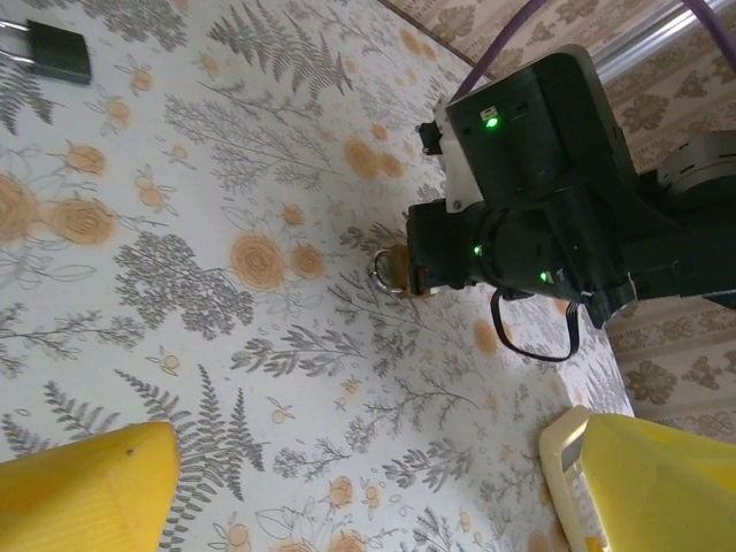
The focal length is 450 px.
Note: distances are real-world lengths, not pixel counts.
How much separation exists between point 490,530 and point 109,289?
0.34m

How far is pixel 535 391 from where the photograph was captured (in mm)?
497

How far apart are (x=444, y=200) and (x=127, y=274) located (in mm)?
204

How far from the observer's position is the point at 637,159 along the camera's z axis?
74.8 centimetres

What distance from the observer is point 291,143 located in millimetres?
373

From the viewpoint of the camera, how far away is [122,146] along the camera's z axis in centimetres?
27.2

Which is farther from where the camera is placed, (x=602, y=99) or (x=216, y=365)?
(x=216, y=365)

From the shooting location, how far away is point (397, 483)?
32.2 centimetres

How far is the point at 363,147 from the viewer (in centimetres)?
44.2

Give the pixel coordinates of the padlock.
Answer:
[400, 267]

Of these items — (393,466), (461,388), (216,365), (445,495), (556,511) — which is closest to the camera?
(216,365)

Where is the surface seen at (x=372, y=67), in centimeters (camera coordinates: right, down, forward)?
(0.0, -23.8, 50.8)

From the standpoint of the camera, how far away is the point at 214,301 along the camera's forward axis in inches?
10.93

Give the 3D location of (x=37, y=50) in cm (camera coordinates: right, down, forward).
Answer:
(-18.6, -12.6, 24.7)

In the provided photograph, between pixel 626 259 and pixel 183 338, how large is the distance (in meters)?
0.23

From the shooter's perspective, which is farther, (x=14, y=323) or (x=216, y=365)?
(x=216, y=365)

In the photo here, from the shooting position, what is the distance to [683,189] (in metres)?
0.19

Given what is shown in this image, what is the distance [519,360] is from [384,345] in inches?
8.08
